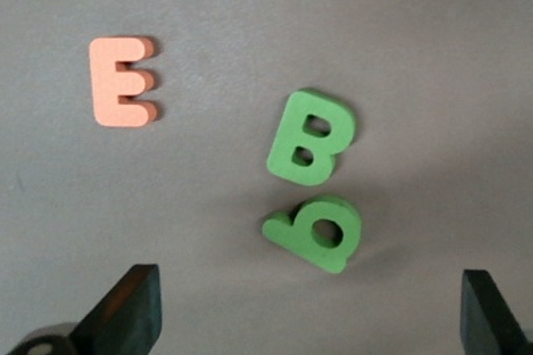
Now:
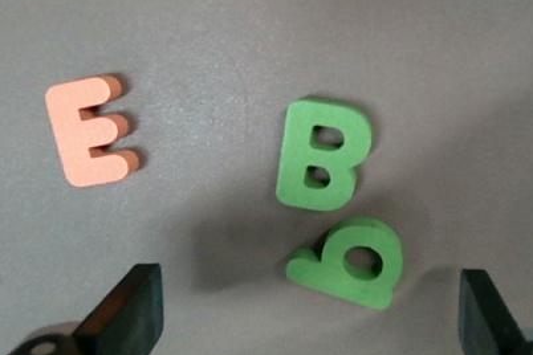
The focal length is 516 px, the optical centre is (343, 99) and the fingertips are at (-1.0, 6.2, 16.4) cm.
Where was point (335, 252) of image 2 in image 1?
[306, 221]
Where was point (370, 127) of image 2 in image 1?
[354, 124]
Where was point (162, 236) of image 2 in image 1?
[164, 179]
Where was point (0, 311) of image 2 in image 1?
[17, 216]
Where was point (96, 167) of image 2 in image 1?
[120, 112]
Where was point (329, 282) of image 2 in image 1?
[296, 244]
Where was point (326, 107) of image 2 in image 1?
[321, 101]
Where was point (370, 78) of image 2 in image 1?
[363, 84]
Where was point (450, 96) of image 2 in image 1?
[426, 111]
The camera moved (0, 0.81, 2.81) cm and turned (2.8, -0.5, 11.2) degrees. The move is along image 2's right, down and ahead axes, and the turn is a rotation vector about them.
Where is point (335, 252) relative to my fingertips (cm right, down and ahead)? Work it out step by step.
Match in image 1: (306, 221)
Lens distortion: small
Without the rotation = (306, 221) rotated by (-2.8, 0.5, -11.2) degrees = (337, 252)
Disparity in x = 337 − 335 = 2 px, too small to triangulate
Depth ≈ 15.2 cm
Right of the camera = (x − centre x) × depth / focal length = (335 − 343) × 15.2 / 516 = -0.2 cm
Down from the camera = (y − centre y) × depth / focal length = (252 − 99) × 15.2 / 516 = 4.5 cm
Offset = (right, down, depth) − fingertips = (-0.2, 4.5, 15.2) − (-1.0, 6.2, 16.4) = (0.8, -1.7, -1.2) cm
Between the fingers? maybe
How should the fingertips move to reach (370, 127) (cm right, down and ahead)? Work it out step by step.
Match in image 1: (354, 124)
Lens distortion: small
Without the rotation = (354, 124) rotated by (-2.8, 0.5, -11.2) degrees = (366, 146)
Disparity in y = 146 − 127 = 19 px
Pixels from centre = 146 − 99 = 47 px
Depth = (focal length × move down − pixels from centre × move ahead) / disparity = (516 × 0.81 − 47 × 2.81) / 19 = (417.96 − 132.07) / 19 = 285.89 / 19 = 15.0 cm
Right of the camera = (x − centre x) × depth / focal length = (370 − 343) × 15.0 / 516 = 0.8 cm
Down from the camera = (y − centre y) × depth / focal length = (127 − 99) × 15.0 / 516 = 0.8 cm
Offset = (right, down, depth) − fingertips = (0.8, 0.8, 15.0) − (-1.0, 6.2, 16.4) = (1.8, -5.4, -1.4) cm
Between the fingers? no
